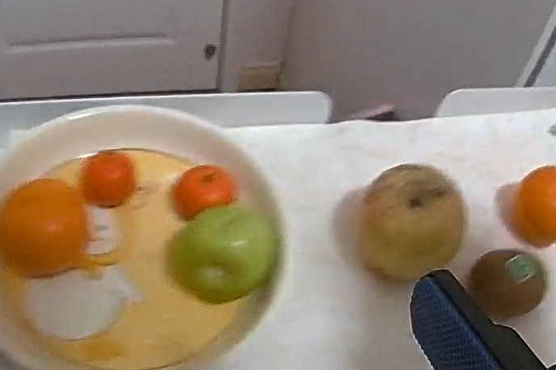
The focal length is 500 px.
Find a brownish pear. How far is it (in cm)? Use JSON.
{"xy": [411, 220], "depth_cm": 26.3}
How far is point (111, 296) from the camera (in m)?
0.27
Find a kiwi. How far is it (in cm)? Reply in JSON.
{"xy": [508, 282], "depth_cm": 25.6}
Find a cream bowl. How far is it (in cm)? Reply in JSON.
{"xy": [249, 160], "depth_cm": 32.0}
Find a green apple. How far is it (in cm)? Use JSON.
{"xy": [224, 252], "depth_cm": 24.9}
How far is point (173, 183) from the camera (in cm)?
33.4
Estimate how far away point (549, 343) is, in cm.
25.6
